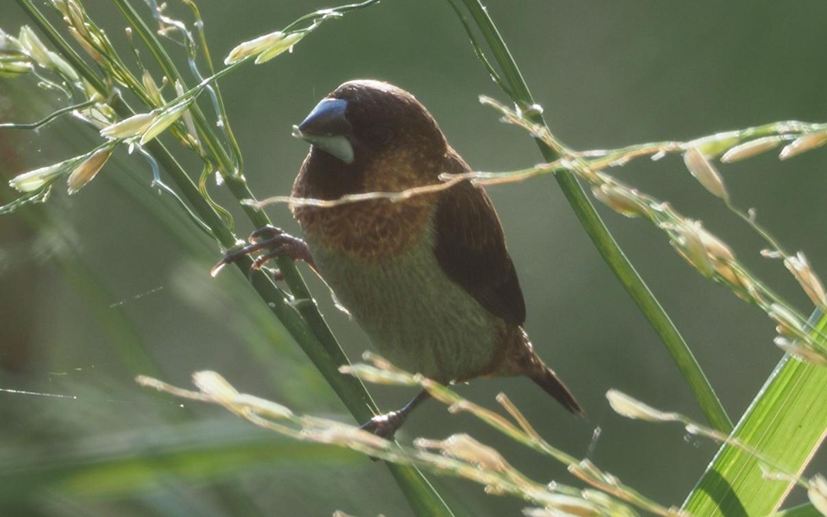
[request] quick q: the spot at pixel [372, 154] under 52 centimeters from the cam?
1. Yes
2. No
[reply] 1
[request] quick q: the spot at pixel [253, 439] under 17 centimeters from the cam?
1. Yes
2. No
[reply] 2
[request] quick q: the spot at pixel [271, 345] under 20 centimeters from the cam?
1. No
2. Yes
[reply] 1
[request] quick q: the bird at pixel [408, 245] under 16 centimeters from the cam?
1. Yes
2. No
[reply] 2
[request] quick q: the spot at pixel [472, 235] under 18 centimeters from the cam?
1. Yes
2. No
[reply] 2
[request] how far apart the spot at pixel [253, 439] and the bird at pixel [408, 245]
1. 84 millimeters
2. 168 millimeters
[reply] 1
